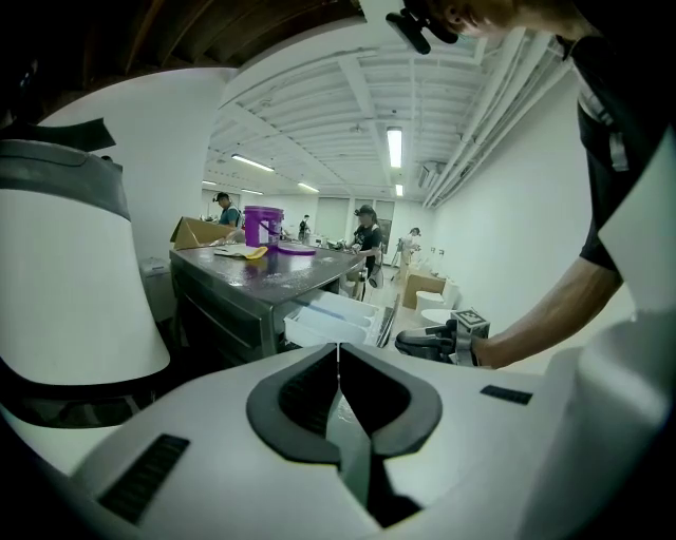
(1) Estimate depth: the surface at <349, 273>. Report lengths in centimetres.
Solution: 48 cm.
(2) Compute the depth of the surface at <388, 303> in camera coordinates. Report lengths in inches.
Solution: 112 in.
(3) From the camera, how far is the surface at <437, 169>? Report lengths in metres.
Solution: 2.54 m.
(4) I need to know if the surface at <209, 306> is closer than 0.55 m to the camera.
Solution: Yes.
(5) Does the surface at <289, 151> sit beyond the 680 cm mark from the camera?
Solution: No.
